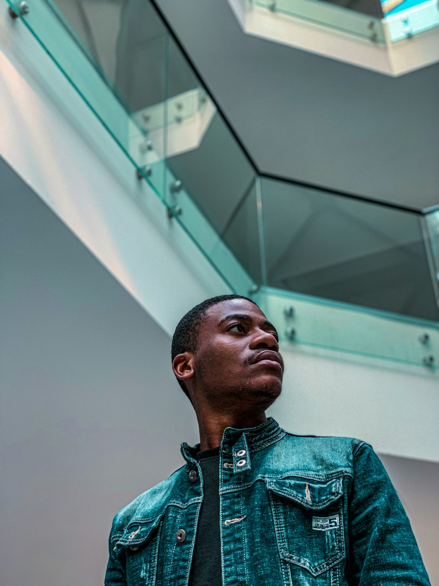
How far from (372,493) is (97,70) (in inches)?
84.1

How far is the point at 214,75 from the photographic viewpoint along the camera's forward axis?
232 inches

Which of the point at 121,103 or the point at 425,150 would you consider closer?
the point at 121,103

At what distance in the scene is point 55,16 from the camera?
2492 mm

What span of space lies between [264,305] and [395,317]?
0.84m

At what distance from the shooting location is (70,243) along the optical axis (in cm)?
231

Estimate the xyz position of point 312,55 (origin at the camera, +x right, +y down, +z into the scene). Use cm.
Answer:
(84, -213, 570)

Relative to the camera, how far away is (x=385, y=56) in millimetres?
5891

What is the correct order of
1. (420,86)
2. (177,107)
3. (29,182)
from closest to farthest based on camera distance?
1. (29,182)
2. (177,107)
3. (420,86)

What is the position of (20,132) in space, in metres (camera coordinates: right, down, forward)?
(-0.69, -0.55, 2.19)

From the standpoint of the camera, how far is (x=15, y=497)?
9.41 feet

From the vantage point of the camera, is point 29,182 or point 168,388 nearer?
point 29,182

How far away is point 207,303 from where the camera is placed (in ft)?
5.65

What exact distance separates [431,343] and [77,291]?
2292mm

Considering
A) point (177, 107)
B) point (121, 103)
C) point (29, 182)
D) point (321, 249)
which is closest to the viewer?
point (29, 182)

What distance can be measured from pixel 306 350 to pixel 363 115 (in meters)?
3.45

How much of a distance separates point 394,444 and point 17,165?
7.76 feet

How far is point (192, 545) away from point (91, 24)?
2374 millimetres

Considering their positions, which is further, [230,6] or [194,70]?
[230,6]

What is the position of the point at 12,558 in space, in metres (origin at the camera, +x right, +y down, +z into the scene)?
(-0.95, 1.22, 2.92)

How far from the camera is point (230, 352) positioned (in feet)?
4.99

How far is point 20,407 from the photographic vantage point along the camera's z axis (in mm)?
2697

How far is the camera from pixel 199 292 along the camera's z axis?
10.1 ft
